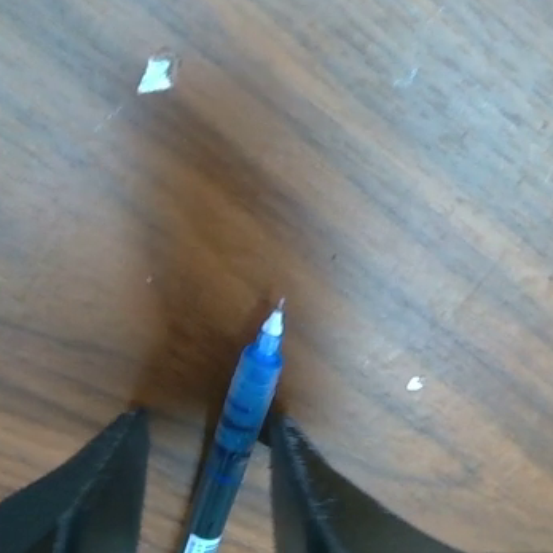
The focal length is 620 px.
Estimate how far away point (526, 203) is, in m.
0.126
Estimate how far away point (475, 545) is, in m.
0.168
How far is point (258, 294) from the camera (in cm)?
13.5
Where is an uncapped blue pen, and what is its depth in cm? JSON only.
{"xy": [228, 467], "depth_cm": 14.6}
